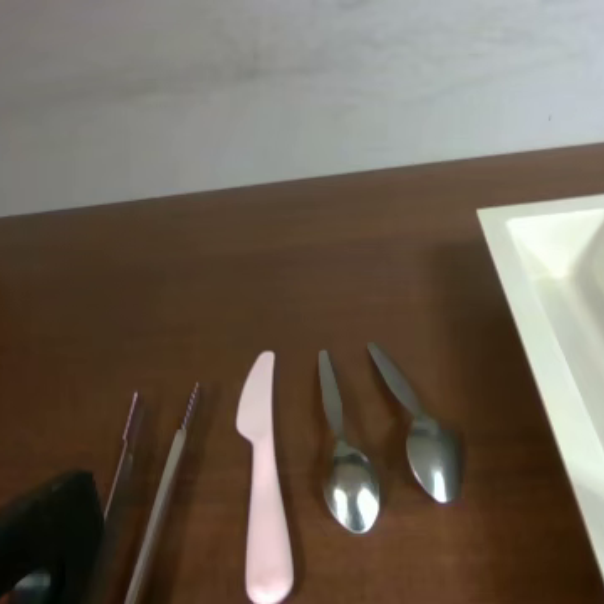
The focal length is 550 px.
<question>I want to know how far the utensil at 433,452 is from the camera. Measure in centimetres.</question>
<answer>About 27.9 cm from the camera.</answer>
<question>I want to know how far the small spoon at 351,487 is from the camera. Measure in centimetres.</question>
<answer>About 26.9 cm from the camera.</answer>
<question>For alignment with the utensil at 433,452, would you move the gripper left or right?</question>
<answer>Confirmed: right.</answer>
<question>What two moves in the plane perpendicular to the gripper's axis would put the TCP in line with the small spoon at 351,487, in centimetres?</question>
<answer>Move the gripper 0.5 cm left and 12.7 cm down.</answer>
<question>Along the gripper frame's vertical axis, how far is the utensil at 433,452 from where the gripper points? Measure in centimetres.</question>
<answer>The up/down move of the end effector in its own frame that lines it up with the utensil at 433,452 is 11.9 cm down.</answer>
